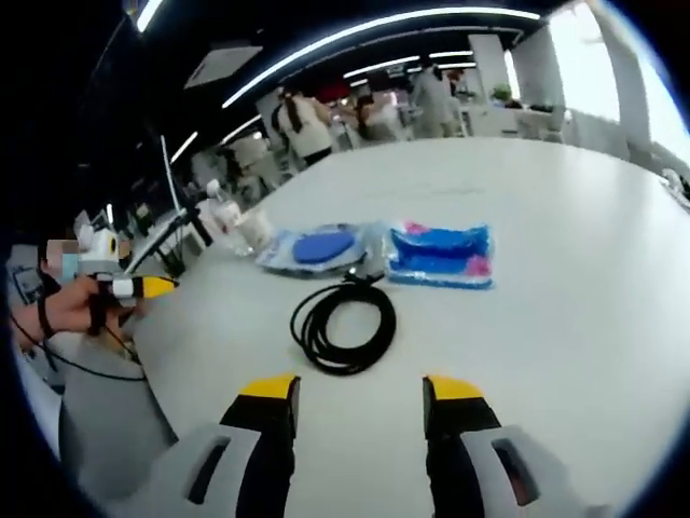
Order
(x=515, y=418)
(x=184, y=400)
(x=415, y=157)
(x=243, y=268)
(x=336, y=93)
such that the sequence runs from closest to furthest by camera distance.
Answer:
1. (x=515, y=418)
2. (x=184, y=400)
3. (x=243, y=268)
4. (x=415, y=157)
5. (x=336, y=93)

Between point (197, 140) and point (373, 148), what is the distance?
449.2cm

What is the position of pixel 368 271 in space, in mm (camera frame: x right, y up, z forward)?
(17, -3, 290)

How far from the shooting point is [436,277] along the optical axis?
9.63 inches

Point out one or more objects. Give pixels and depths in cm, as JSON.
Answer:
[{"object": "blue-disc packet", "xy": [315, 248], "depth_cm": 35.5}, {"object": "blue-and-pink packet", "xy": [440, 253], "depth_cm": 26.0}]

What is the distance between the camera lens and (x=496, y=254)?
24.9 centimetres

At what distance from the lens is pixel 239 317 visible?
0.988ft

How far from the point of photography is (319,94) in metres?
2.949

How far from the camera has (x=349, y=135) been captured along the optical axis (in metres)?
3.135

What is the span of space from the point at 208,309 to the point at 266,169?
153.12 inches

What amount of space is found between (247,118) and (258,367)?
500.6 centimetres

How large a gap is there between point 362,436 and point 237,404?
0.397 ft

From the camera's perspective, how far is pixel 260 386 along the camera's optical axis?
8.7 centimetres

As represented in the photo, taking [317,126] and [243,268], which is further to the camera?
[317,126]

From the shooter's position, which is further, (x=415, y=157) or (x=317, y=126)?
(x=317, y=126)

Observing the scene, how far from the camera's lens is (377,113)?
1.942m

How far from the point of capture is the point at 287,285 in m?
0.325

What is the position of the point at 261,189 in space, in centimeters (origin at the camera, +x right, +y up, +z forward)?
(-163.7, 140.2, 359.8)
